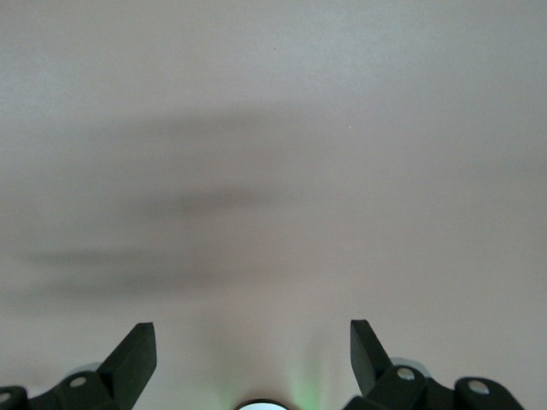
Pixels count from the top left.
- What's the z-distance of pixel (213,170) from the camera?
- Depth: 512 mm.
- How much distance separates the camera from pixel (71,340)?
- I'd say 625 mm.
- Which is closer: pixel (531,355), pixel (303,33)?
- Pixel (303,33) is closer.
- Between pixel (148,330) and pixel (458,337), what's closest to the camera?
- Pixel (148,330), by the look of it.
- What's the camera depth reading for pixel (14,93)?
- About 473 mm from the camera.
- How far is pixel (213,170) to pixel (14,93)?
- My estimate is 304 mm.
